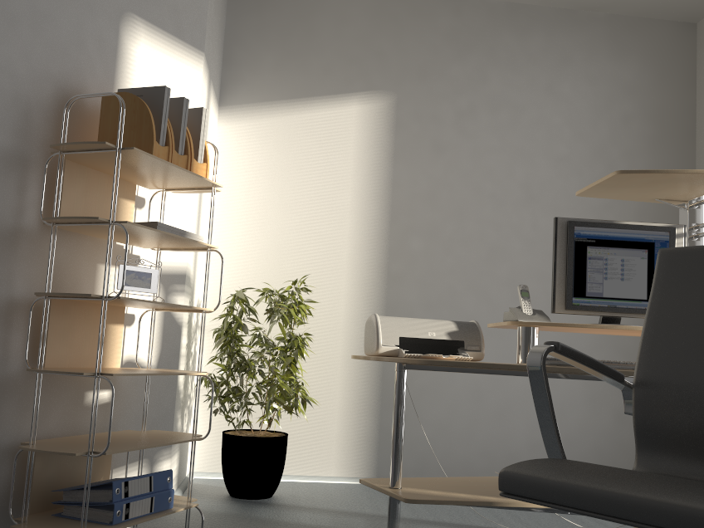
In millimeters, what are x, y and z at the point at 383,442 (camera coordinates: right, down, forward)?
(186, 1033, 4251)

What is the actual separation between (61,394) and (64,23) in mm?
1362

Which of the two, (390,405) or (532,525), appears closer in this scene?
(532,525)

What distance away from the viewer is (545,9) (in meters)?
4.65

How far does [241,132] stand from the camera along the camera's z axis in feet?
14.4

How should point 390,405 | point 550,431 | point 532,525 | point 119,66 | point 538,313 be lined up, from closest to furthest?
point 550,431 < point 538,313 < point 119,66 < point 532,525 < point 390,405

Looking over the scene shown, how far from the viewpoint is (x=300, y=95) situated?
14.6 ft

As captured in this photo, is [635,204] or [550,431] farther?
[635,204]

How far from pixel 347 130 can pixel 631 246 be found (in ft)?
6.89

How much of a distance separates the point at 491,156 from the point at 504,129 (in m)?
0.20

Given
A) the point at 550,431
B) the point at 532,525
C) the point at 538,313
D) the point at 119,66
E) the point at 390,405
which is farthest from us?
the point at 390,405

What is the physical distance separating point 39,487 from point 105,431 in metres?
0.42

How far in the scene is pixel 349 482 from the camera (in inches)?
165

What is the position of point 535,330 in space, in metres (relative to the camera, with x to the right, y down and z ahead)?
(0.68, 0.25, 2.70)

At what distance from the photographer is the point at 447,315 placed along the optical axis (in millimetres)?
4374

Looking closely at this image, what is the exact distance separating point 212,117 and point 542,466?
3167mm

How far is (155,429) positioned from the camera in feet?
10.7

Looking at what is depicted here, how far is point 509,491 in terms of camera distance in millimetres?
1382

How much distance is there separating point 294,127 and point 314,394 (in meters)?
1.58

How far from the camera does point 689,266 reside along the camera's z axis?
1.76 metres

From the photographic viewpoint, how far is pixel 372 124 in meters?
4.47

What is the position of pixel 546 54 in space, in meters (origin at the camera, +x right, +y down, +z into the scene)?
(1.23, -1.32, 4.62)

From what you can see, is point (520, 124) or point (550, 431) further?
point (520, 124)
